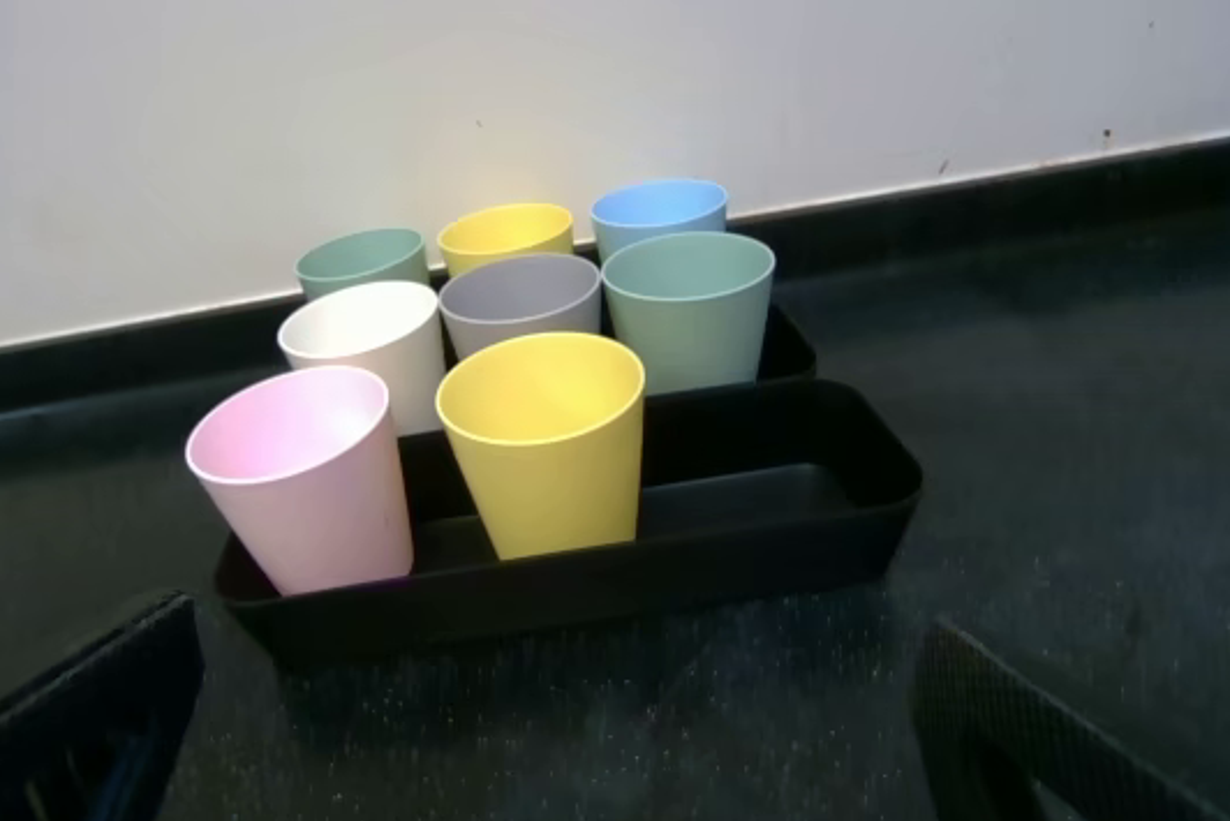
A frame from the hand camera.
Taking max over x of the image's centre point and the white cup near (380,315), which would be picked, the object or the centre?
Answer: The centre
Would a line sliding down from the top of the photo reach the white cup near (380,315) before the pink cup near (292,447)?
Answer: Yes
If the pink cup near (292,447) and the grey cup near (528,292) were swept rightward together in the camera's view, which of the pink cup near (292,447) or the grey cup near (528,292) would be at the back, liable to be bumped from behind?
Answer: The pink cup
